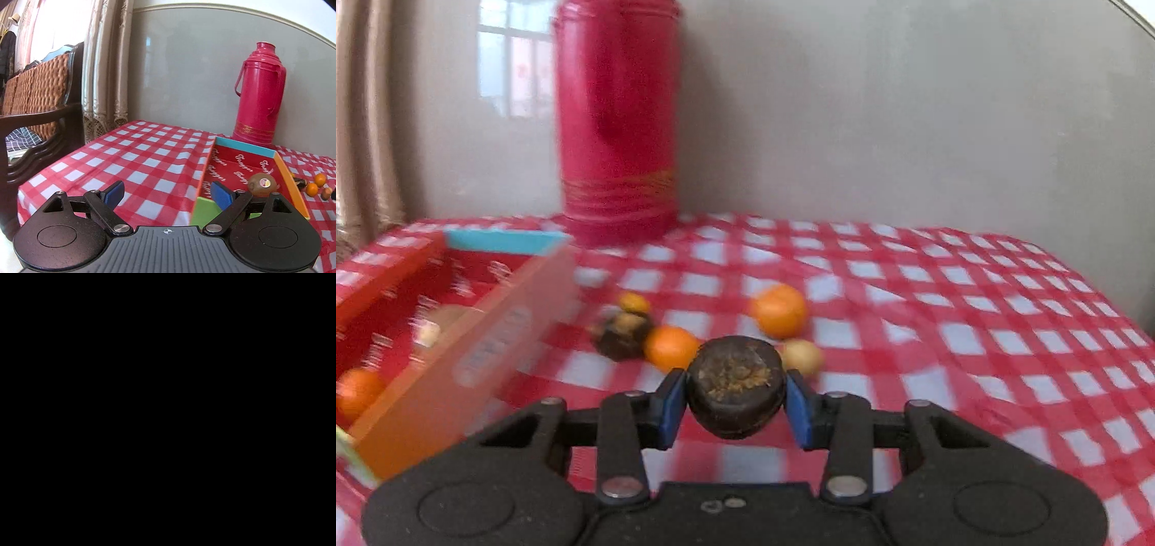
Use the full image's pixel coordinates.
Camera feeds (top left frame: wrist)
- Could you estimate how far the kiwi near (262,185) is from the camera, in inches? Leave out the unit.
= 9.1
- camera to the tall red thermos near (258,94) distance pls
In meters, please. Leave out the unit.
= 0.389
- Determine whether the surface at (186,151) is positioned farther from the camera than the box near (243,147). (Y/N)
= Y
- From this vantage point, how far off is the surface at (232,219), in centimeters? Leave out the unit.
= 6.6
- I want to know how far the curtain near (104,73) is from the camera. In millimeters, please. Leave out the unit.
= 552
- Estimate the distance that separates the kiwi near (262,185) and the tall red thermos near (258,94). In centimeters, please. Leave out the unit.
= 28.8
